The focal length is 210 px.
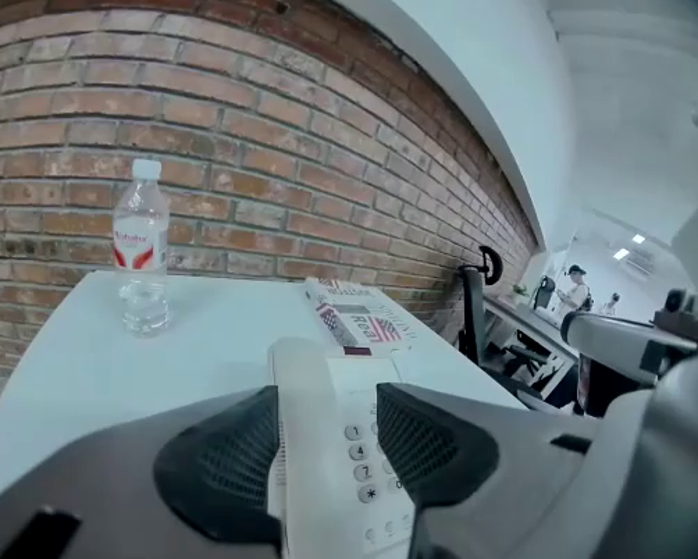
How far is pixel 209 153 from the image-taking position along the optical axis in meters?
0.322

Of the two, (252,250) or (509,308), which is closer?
(252,250)

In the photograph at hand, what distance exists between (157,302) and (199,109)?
36.2 centimetres

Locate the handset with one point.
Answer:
[303, 487]

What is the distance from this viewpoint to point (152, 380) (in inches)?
6.55

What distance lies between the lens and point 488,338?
2379mm

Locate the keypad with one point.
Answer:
[364,470]

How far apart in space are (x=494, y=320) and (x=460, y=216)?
1.904 m

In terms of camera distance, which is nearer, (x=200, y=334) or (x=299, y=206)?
(x=200, y=334)

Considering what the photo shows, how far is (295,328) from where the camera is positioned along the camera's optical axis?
0.371 meters

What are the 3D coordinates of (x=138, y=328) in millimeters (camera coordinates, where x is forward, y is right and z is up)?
(199, -283, -66)

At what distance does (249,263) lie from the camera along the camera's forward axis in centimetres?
46.6

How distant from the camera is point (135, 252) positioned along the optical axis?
0.162 metres

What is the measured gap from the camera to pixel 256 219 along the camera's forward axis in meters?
0.432

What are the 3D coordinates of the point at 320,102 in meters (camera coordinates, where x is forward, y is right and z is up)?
(0.391, -0.054, 0.401)

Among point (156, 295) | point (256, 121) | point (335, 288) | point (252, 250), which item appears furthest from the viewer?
point (335, 288)

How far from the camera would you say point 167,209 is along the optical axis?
0.196 meters

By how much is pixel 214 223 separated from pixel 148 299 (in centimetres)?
24.1

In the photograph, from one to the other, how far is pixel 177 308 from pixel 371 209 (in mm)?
540
